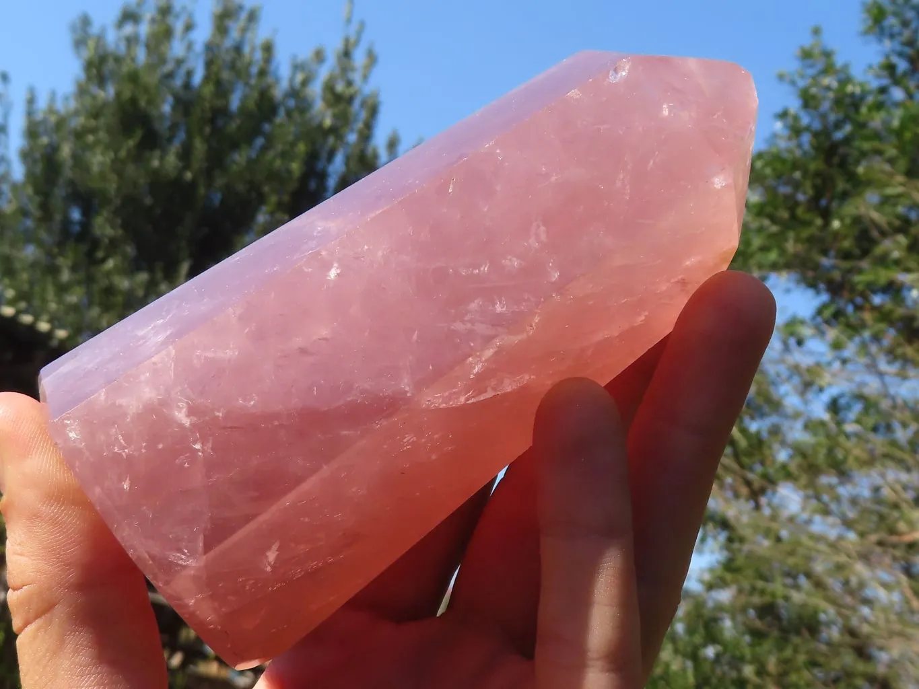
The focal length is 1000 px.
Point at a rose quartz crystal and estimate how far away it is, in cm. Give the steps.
Position in the image: (400, 339)
Opposite edges: (124, 543), (753, 85)
Span in pixels = √((753 − 124)² + (543 − 85)²) = 778 px
True span ≈ 13.0 cm
Depth = focal length × true span ÷ span in pixels = 1000 × 13.0 ÷ 778 = 16.7 cm
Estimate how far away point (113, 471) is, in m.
0.156
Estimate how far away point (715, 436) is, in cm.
18.1
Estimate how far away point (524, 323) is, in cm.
17.0
